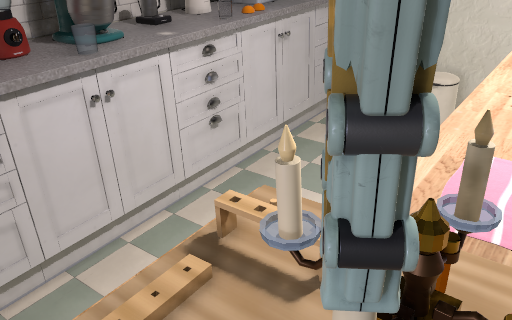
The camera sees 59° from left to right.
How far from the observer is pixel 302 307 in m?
0.554

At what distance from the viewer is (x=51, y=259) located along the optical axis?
198.3cm

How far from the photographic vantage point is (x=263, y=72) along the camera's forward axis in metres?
2.812

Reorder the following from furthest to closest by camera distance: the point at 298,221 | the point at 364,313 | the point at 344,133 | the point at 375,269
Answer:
1. the point at 298,221
2. the point at 364,313
3. the point at 375,269
4. the point at 344,133

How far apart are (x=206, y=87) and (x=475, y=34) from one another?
1964mm

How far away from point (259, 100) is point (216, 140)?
17.12 inches

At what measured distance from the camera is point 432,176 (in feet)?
2.791

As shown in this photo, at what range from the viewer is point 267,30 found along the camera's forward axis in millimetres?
2728

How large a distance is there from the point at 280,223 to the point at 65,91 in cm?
159.9

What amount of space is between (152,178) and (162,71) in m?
0.529

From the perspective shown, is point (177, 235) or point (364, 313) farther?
point (177, 235)

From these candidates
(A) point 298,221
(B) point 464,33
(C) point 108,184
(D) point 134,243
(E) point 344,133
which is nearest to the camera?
(E) point 344,133

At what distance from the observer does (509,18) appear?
297.2 cm

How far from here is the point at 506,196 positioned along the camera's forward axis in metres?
0.777

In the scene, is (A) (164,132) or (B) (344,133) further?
(A) (164,132)

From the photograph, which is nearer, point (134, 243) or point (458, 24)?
point (134, 243)

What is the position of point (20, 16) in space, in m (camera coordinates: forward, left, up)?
(2.127, 1.098, 0.669)

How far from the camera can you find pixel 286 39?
114.65 inches

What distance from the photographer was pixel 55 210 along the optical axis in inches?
73.83

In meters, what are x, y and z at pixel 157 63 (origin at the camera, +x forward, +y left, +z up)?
(2.110, 0.456, 0.446)

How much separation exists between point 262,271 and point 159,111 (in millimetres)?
1700

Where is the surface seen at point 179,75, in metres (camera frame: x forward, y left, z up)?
(2.240, 0.376, 0.415)

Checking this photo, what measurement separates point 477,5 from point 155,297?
3208mm
